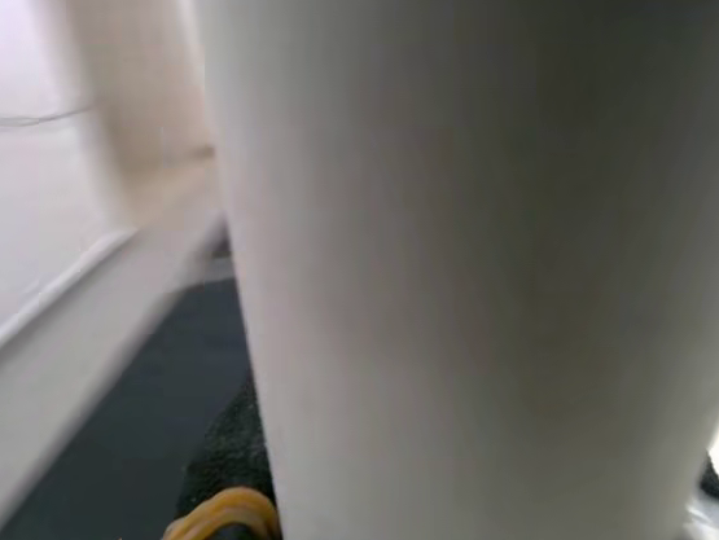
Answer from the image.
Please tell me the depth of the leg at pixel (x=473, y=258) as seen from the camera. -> About 4.3cm.
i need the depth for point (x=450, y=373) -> Maybe 4.8cm.
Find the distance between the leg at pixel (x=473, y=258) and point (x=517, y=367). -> Somewhere around 1.1cm.
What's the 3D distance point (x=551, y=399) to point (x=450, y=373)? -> Roughly 1.0cm in a straight line.
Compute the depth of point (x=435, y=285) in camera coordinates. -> Close to 4.5cm.
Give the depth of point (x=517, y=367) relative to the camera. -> Approximately 4.7cm.
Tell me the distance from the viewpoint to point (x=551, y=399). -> Roughly 4.8cm.
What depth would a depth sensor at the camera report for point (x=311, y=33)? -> Approximately 4.0cm.
